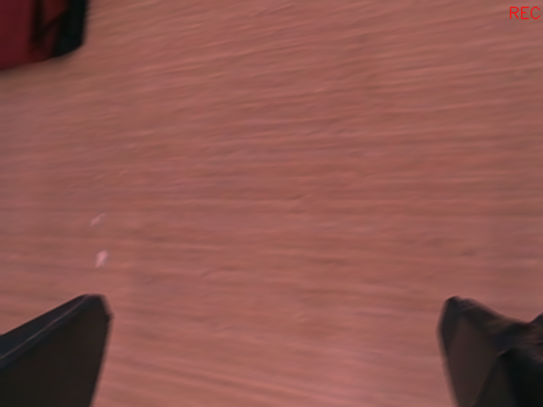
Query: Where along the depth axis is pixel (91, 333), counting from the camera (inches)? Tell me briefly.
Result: Approximately 5in.
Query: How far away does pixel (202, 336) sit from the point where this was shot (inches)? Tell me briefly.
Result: It's 20in away.
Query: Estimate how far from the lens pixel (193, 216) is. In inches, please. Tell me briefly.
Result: That's 21in.
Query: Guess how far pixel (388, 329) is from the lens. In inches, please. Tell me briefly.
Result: Approximately 16in.
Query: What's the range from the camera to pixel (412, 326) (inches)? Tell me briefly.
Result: The camera is 16in from pixel (412, 326).
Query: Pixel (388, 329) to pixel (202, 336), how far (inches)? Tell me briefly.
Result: Just about 7in.
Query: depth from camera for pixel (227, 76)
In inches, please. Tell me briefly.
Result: 22in.
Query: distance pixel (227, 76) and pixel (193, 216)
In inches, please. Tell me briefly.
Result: It's about 5in.
